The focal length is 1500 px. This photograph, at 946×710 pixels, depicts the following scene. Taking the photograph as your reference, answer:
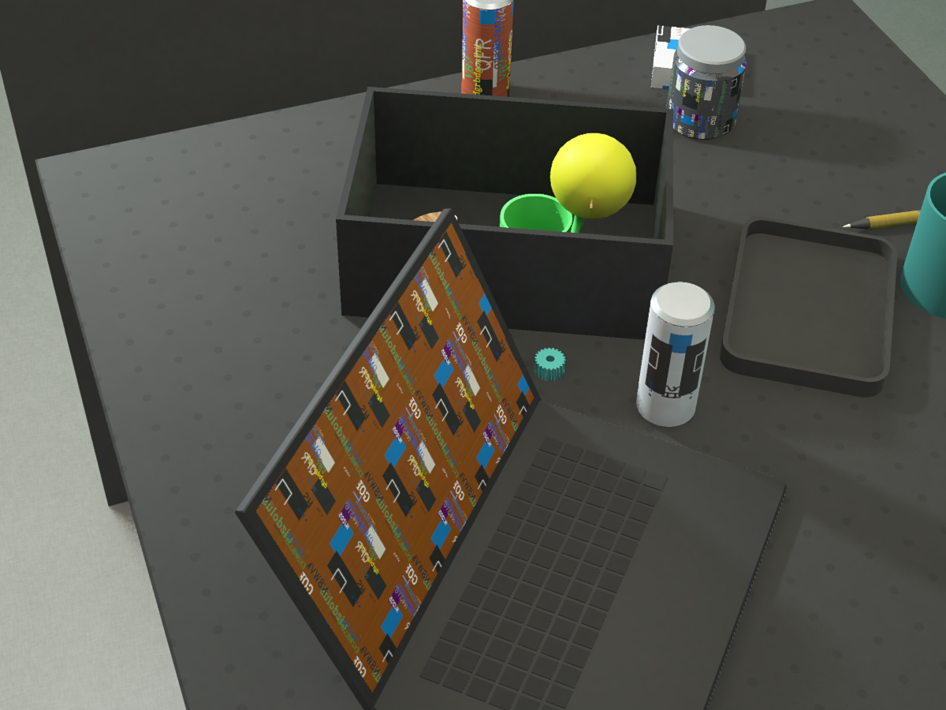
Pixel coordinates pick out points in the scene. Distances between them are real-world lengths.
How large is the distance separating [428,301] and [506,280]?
192 millimetres

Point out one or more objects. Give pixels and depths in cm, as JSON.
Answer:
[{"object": "gear", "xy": [549, 364], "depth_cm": 135.9}, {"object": "tray", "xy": [811, 307], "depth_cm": 143.6}]

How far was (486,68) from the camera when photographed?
1.605m

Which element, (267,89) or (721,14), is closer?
(267,89)

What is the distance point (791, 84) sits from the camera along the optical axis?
1694 millimetres

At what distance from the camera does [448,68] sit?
1.919 meters

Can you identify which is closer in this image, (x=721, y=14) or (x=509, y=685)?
(x=509, y=685)

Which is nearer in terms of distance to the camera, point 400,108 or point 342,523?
point 342,523

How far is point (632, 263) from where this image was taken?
1338mm

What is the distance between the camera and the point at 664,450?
1.294m

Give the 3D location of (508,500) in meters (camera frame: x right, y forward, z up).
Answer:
(0.030, 1.253, -0.122)

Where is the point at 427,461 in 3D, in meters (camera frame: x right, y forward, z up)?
(-0.036, 1.181, -0.084)

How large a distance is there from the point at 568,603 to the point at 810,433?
295mm

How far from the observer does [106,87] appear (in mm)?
1757

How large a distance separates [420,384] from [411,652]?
20.7 cm

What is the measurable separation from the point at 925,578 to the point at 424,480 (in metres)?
0.418

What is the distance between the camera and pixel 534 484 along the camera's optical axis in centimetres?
126.4

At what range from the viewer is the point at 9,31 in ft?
5.454
